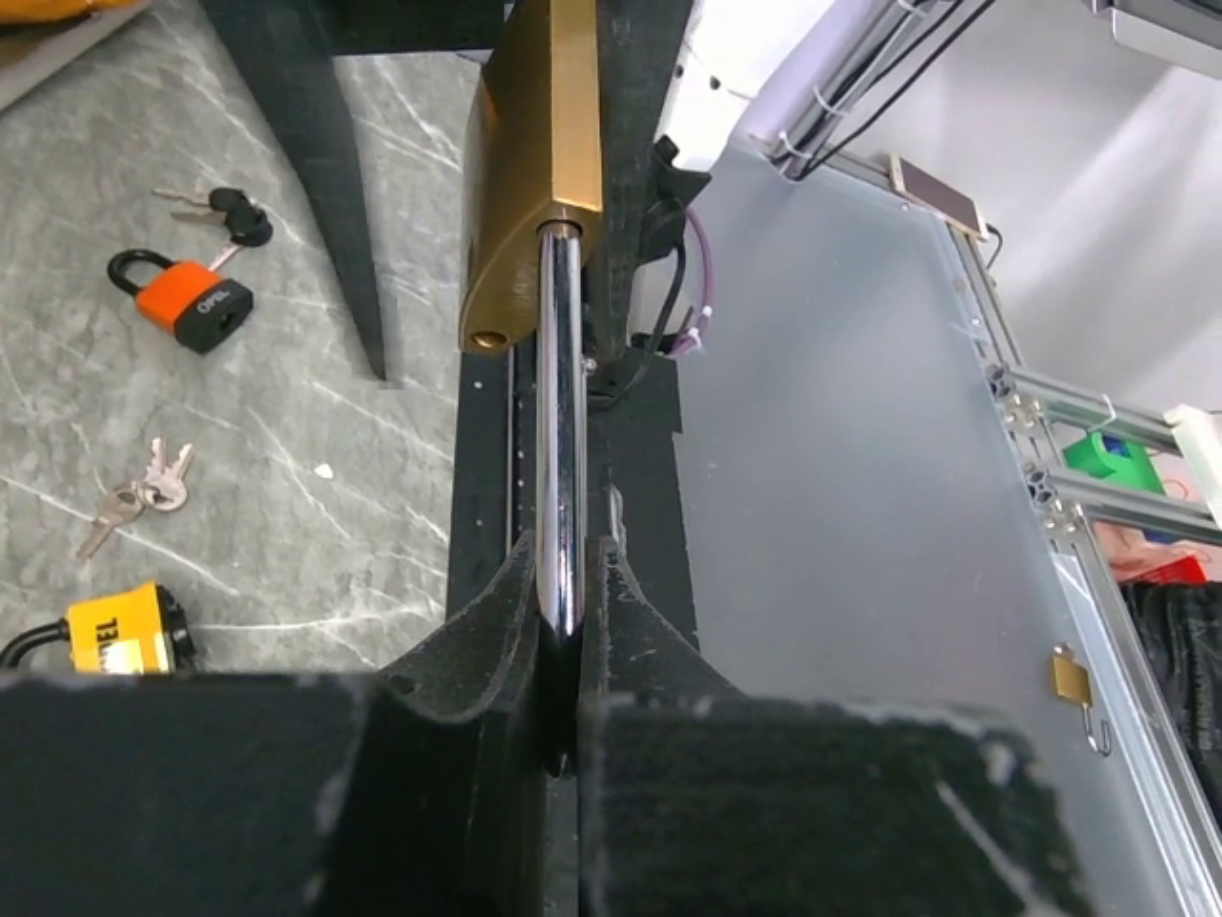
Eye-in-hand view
The distance between the lens and the padlock near (188, 300) is 0.402 m.
A string stretched from the key near (121, 507) to the padlock near (188, 300) would measure 0.118 m.
Taking its longest dimension, the padlock near (188, 300) measures about 0.076 m.
